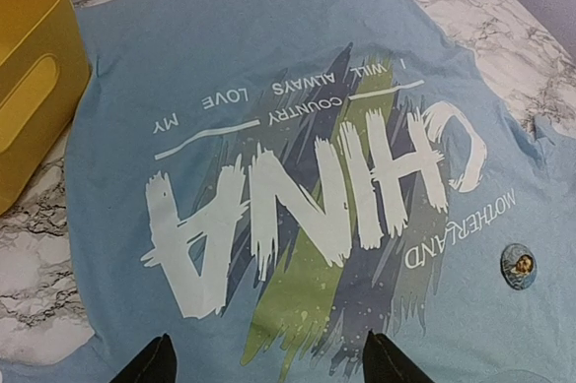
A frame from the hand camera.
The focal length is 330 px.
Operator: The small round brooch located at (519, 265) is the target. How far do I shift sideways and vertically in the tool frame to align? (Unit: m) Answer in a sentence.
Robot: In the end effector's frame, pointing the fingers straight at the small round brooch located at (519, 265) calls for a shift of 0.227 m to the right and 0.079 m down.
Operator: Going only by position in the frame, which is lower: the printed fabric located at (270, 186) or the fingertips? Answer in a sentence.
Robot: In the frame, the fingertips appear lower than the printed fabric located at (270, 186).
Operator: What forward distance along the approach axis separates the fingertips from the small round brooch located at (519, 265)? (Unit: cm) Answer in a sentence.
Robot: In the pointing direction, the distance still to close between the jaws and the small round brooch located at (519, 265) is 12.0 cm.
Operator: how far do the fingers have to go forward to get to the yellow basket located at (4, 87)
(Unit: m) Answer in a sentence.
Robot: The gripper's remaining advance to be level with the yellow basket located at (4, 87) is 0.112 m.
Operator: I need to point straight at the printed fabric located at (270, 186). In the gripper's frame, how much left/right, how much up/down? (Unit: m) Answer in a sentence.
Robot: In the tool frame, pointing the fingers straight at the printed fabric located at (270, 186) calls for a shift of 0.002 m to the right and 0.023 m down.
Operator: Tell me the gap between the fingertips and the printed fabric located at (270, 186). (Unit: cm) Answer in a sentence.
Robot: From the end effector fingertips to the printed fabric located at (270, 186) it is 17.0 cm.
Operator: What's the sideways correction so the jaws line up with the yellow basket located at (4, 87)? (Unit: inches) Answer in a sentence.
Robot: The lateral move that lines the hand up with the yellow basket located at (4, 87) is 6.7 in to the left.
